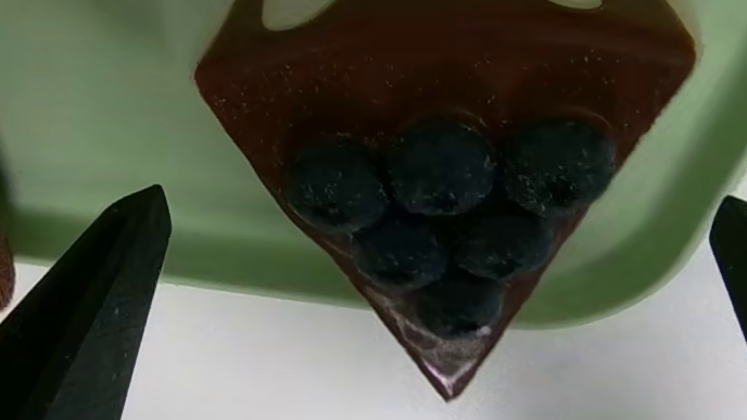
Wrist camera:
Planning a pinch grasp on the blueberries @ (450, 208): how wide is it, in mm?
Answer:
15 mm
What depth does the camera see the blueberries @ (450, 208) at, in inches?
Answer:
4.0 in
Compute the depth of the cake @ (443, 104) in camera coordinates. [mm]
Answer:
97 mm
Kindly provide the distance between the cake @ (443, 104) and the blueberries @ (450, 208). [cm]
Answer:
1.5 cm
